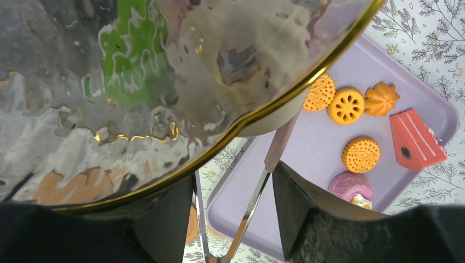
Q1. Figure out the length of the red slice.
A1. About 2.8 in

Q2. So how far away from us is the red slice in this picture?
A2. About 11.0 in

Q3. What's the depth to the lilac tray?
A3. About 11.1 in

